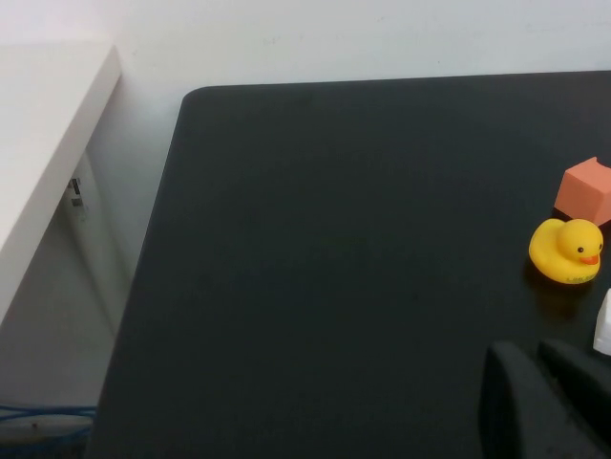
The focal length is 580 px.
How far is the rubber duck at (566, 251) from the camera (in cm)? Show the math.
True size ≈ 4.2 cm
Edges: (566, 223), (566, 282)
Size in the image = 282 - 223 = 59 px
Distance = focal length × true size / size in the image = 580 × 4.2 / 59 = 41.3 cm
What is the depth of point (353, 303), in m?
0.409
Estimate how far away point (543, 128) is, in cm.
58.5
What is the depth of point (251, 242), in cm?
45.9
